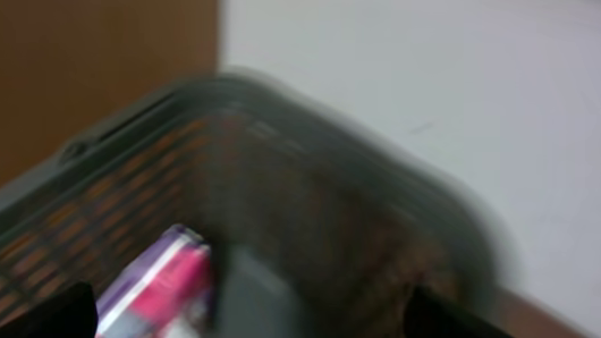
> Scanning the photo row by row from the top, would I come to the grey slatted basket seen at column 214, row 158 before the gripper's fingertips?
Yes.
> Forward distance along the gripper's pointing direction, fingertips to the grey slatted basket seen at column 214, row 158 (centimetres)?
Around 29.4 centimetres.
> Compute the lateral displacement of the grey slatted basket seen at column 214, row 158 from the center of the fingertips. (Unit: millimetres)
36 millimetres to the left.
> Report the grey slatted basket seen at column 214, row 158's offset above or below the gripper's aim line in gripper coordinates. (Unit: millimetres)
86 millimetres down.
